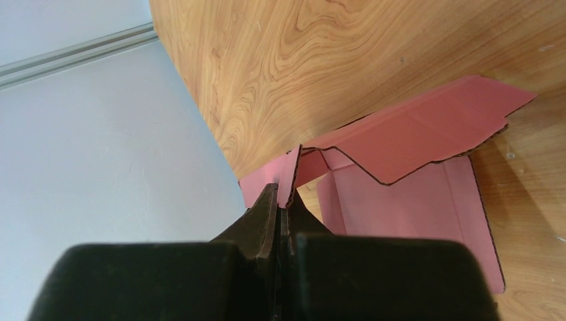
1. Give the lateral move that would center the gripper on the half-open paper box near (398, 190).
The arm's lateral step to align the jaws with the half-open paper box is 7.6 cm to the right.
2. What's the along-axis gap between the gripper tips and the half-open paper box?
The approach depth from the fingertips to the half-open paper box is about 1.2 cm.
